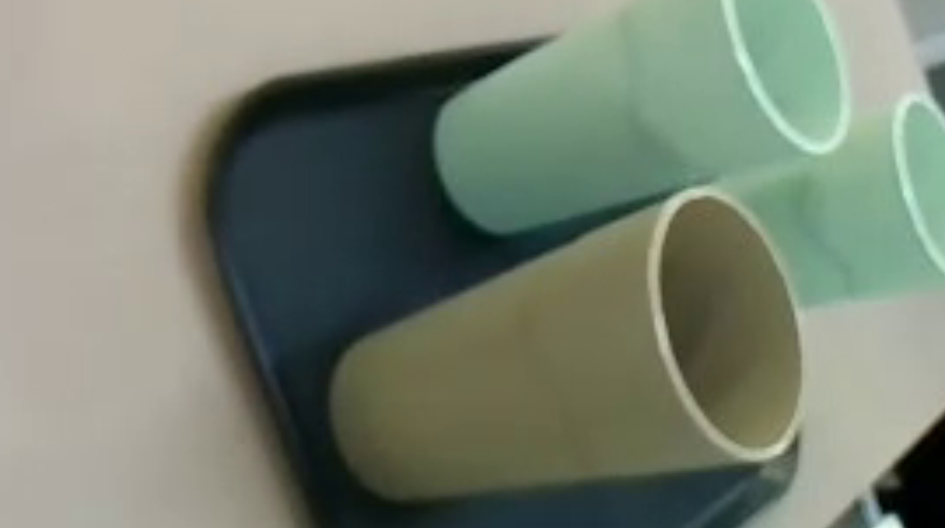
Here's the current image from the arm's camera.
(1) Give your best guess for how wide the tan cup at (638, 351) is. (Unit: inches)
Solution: 2.9
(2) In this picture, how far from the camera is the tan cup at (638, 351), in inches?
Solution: 14.3
